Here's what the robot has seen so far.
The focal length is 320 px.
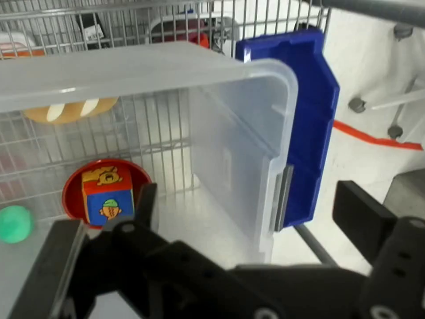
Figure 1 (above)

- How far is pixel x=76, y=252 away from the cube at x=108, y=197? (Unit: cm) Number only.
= 43.7
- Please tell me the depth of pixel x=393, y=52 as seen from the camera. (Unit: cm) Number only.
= 154.3
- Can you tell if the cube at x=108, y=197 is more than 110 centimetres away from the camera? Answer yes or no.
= No.
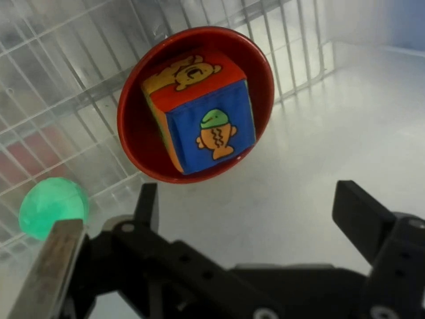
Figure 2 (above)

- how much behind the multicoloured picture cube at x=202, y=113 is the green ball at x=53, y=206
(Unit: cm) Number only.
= 4.2
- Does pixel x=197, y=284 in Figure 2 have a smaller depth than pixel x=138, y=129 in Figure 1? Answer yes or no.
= Yes.
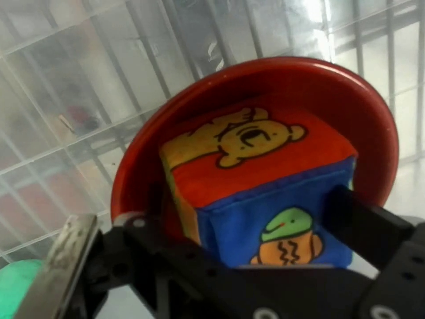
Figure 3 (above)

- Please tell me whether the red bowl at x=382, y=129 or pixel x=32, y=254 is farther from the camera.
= pixel x=32, y=254
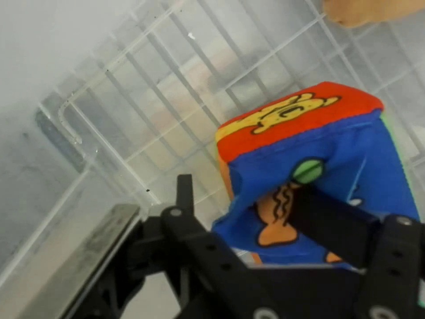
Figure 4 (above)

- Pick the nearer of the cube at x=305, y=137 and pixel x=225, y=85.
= cube at x=305, y=137
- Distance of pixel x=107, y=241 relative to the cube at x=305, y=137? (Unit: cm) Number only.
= 8.8
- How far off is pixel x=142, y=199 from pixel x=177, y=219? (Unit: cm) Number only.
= 15.4
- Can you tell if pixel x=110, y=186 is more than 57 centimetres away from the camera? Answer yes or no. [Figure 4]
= No.
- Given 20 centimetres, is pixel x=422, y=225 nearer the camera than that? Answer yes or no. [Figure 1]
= Yes.
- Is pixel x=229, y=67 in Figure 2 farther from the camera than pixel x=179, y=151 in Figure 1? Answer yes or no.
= No.
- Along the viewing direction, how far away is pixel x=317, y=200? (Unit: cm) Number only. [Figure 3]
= 14.2
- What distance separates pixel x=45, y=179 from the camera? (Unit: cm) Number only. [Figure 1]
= 56.5
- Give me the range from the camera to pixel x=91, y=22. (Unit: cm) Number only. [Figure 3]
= 16.3
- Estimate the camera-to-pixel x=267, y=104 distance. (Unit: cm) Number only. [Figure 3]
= 16.8
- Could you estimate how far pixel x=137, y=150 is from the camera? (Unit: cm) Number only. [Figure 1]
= 59.5
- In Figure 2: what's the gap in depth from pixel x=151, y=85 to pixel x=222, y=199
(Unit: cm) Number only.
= 16.5
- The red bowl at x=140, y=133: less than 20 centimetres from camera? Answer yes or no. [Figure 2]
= No.
